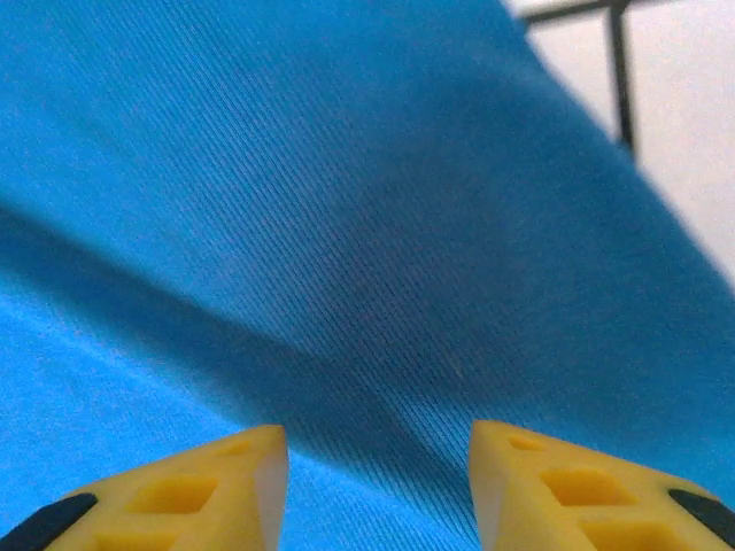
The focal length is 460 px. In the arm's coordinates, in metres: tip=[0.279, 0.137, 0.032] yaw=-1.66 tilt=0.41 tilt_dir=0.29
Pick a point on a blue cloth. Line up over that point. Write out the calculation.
Blue cloth: pixel (335, 220)
Going straight down, the gripper lands at: (390, 409)
Error right in the image ≈ -0.012 m
Error up in the image ≈ 0.048 m
Image right, in the arm's axes = (cos(yaw), sin(yaw)) = (cos(-1.66), sin(-1.66)) = (-0.089, -0.996)
Image up, in the arm's axes = (-sin(yaw), cos(yaw)) = (0.996, -0.089)
Move = error right · image right + error up · image up = -0.012 · (-0.089, -0.996) + 0.048 · (0.996, -0.089) = (0.049, 0.008) m
Goal = tip + move = (0.279, 0.137) + (0.049, 0.008) = (0.328, 0.145) m
Length of the move = √(0.049² + 0.008²) = 0.050 m
Lined up already (within 0.02 m)? 0.050 ≥ 0.02, so no
